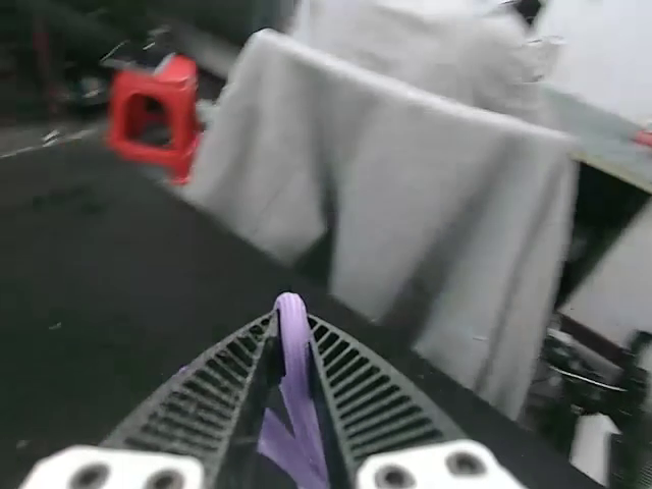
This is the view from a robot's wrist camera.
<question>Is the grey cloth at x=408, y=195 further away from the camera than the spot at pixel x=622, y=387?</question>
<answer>No.</answer>
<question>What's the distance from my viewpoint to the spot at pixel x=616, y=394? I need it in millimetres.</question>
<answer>The distance from the camera to the spot at pixel x=616, y=394 is 1428 mm.</answer>
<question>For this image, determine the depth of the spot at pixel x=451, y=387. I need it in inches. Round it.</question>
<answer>The range from the camera to the spot at pixel x=451, y=387 is 20 in.</answer>
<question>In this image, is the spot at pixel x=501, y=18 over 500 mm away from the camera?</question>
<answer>Yes.</answer>
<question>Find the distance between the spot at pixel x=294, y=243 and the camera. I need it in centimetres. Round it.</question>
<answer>The camera is separated from the spot at pixel x=294, y=243 by 75 cm.</answer>
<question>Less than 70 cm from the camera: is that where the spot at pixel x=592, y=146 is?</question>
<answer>No.</answer>
